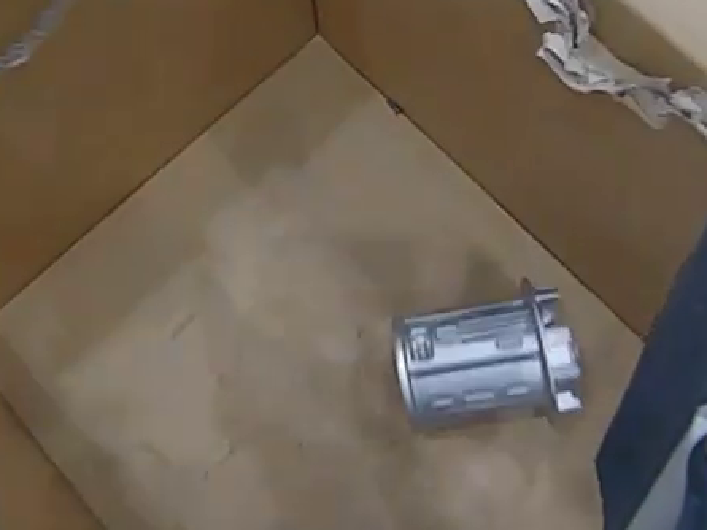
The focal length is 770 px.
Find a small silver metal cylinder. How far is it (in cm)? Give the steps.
Location: (477, 368)
Endpoints: (397, 368), (577, 349)
Size in the image = sqrt((577 - 397)**2 + (368 - 349)**2) = 181 px
True size ~ 6.9 cm
Depth = focal length * true size / size in the image = 770 * 6.9 / 181 = 29.4 cm
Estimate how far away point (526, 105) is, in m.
0.25
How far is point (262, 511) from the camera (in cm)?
30.8
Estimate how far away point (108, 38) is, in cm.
27.1
